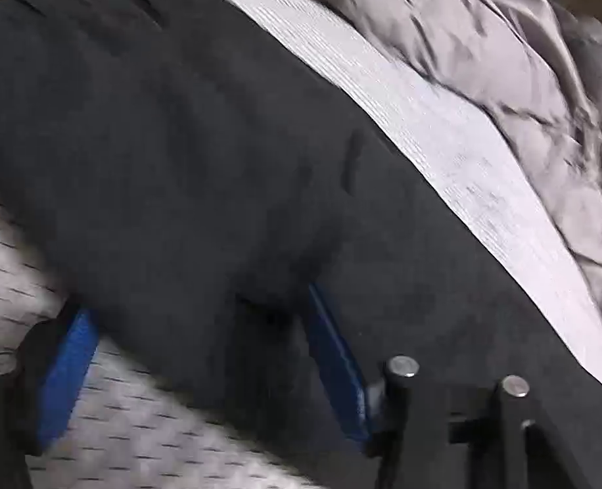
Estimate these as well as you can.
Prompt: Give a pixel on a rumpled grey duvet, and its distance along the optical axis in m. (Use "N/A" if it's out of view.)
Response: (x=478, y=16), 0.55 m

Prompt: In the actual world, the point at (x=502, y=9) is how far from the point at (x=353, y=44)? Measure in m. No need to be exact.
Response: 0.47 m

